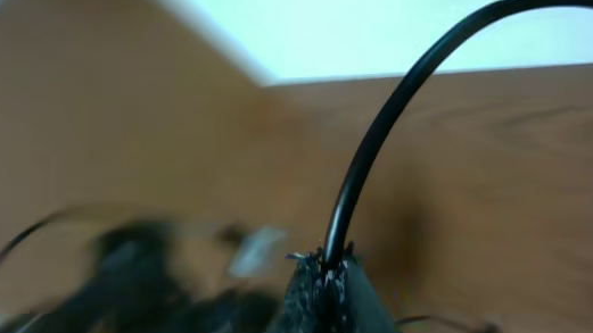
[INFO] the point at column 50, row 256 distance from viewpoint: 83.9 cm
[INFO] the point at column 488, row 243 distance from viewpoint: 42.3 cm
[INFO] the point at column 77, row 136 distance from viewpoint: 83.3 cm
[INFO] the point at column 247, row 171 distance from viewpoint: 89.8 cm
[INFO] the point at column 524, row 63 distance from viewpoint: 48.8 cm
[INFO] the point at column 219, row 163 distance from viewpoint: 102.9 cm
